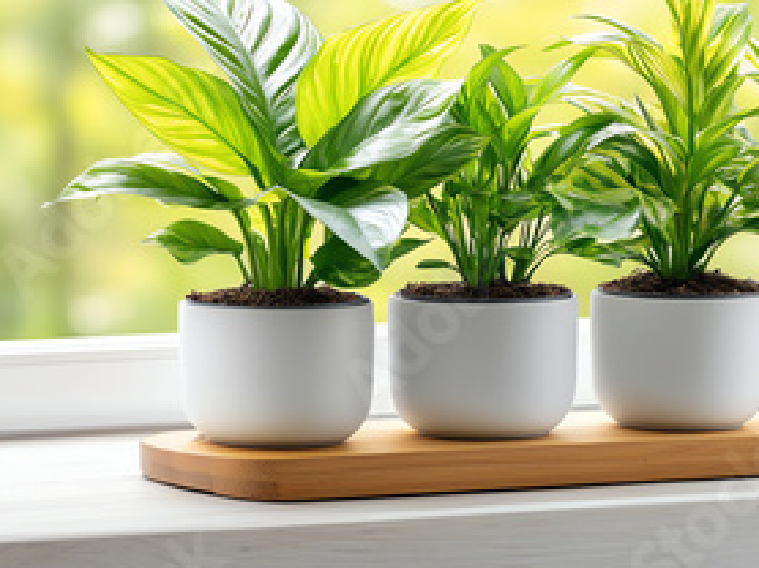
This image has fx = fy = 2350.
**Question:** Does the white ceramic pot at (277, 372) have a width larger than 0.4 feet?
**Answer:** No.

